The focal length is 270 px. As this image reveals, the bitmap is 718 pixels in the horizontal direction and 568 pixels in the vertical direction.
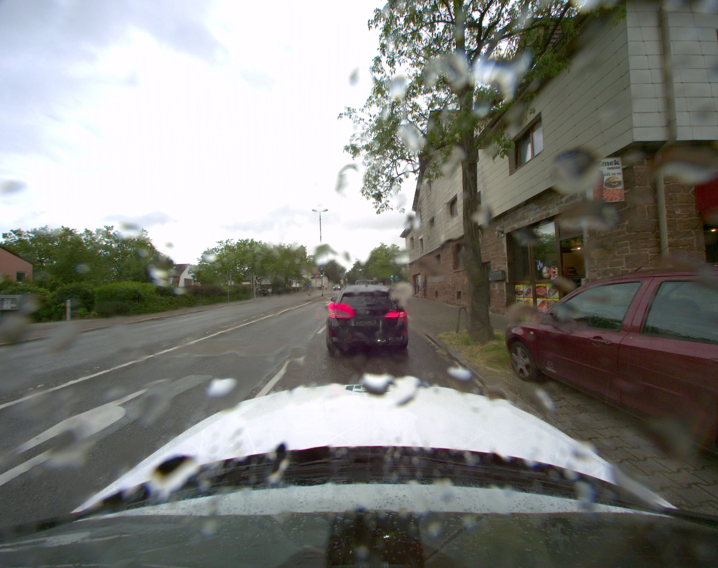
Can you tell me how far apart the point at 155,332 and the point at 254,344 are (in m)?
5.15

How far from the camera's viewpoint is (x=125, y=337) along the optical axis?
28.6 ft

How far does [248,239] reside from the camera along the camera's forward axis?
58.4 meters

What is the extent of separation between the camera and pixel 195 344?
7.04 m

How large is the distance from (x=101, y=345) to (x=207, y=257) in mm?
53233

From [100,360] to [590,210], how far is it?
11318 millimetres

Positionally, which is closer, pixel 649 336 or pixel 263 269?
pixel 649 336

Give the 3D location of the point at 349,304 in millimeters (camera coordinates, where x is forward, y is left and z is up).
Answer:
(5577, 289, -450)

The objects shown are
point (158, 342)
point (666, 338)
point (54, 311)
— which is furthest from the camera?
point (54, 311)

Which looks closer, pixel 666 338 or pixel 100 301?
pixel 666 338

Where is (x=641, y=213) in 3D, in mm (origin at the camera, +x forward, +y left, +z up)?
(5272, -5439, 1335)

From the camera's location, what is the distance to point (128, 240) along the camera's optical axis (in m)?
50.1

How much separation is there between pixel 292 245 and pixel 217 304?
32368 mm

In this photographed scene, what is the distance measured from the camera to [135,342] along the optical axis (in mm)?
7759

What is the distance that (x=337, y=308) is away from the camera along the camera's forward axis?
5.68 m

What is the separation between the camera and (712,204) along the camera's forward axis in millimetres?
5020

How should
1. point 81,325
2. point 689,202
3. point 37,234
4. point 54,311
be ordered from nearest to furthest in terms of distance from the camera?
point 689,202, point 81,325, point 54,311, point 37,234

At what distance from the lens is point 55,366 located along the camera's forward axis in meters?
5.48

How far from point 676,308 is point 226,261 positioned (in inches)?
2234

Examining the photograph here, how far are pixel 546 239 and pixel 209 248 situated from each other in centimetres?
5878

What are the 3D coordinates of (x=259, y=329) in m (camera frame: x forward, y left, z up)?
(9.34, 3.65, -1.61)

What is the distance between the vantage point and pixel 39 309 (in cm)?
1603

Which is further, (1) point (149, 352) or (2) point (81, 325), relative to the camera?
(2) point (81, 325)
